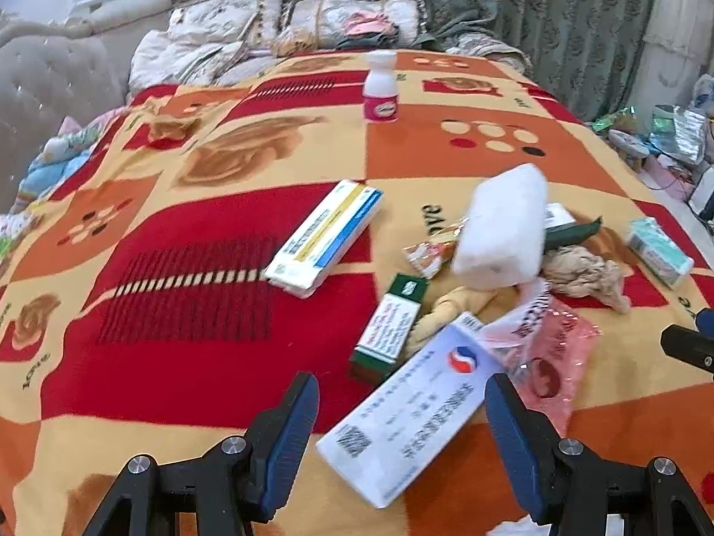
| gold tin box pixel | not in this picture |
| pixel of the patterned blanket | (195, 291) |
| depth reading for the red-and-blue logo (mm) | 192 |
| white foam block position in the image | (503, 238) |
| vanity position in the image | no vanity in view |
| pink wrapper pixel | (550, 358) |
